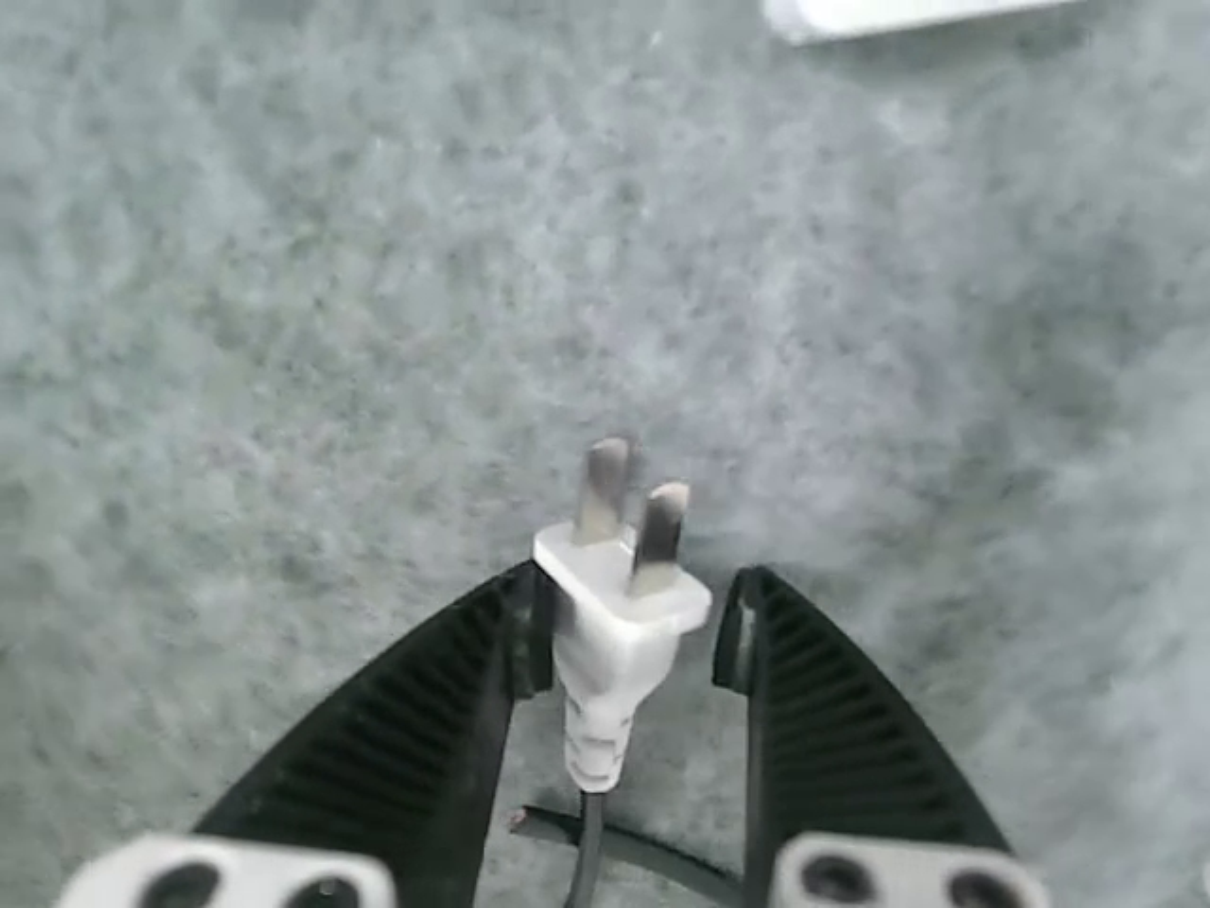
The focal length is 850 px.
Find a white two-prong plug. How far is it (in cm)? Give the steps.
Pixel: (628, 610)
Endpoints: (555, 623), (709, 599)
Span in pixels = sqrt((709 - 555)^2 + (623 - 599)^2) = 156 px
True span: about 2.1 cm
Distance = focal length * true span / span in pixels = 850 * 2.1 / 156 = 11.4 cm
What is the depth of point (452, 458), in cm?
11.8
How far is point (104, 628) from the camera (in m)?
0.129
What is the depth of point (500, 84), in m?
0.099
